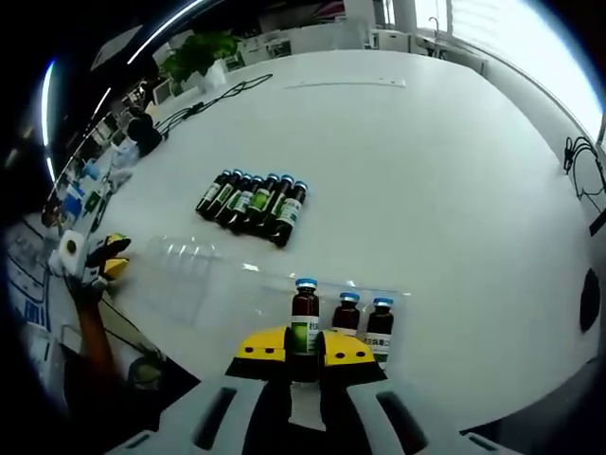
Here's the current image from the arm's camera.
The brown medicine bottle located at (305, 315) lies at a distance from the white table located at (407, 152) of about 22.7 cm.
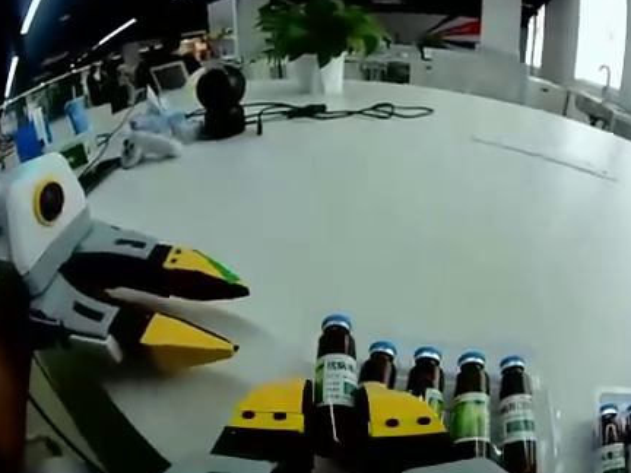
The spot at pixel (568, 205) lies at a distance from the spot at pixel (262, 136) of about 49.3 cm.
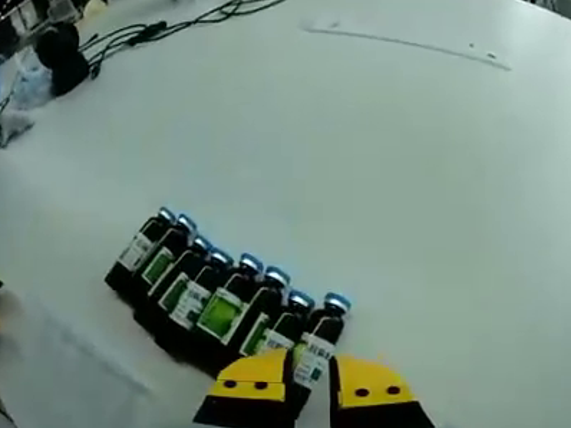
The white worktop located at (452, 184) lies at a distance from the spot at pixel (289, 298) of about 14.3 cm.
